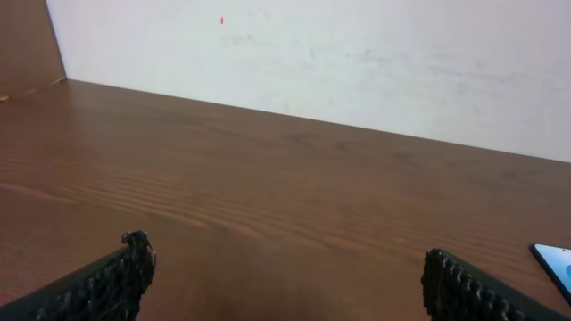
Question: Is the phone on the left or right of the gripper as seen in the photo?
a) left b) right
Answer: b) right

Question: The phone: how far in front of the fingers, along the direction the hand points?
a) 9 centimeters b) 2 centimeters c) 18 centimeters d) 4 centimeters
Answer: c) 18 centimeters

